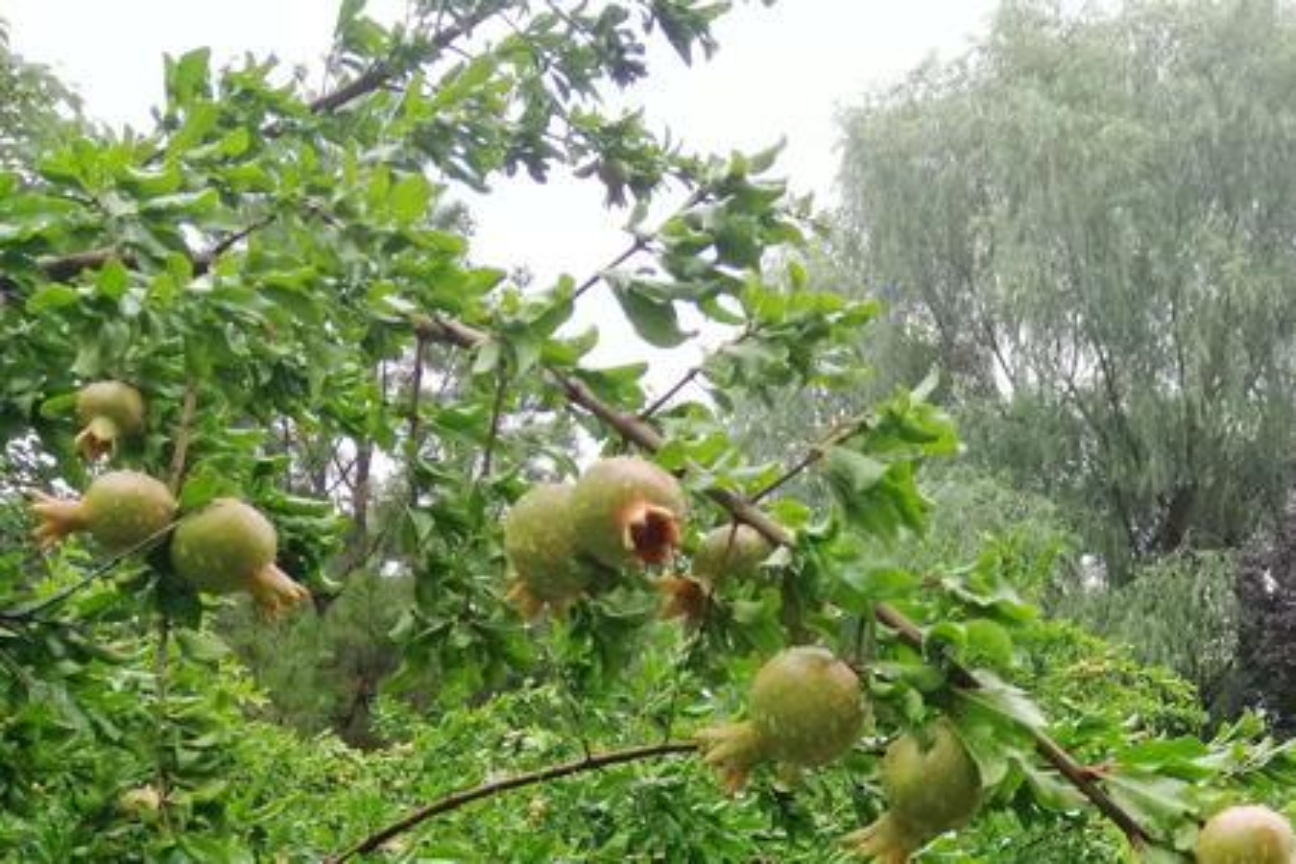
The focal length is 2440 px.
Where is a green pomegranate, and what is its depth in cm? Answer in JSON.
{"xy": [790, 718], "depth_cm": 128.1}
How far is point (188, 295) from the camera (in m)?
1.470
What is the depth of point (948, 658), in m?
1.286
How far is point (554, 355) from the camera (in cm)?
142.4
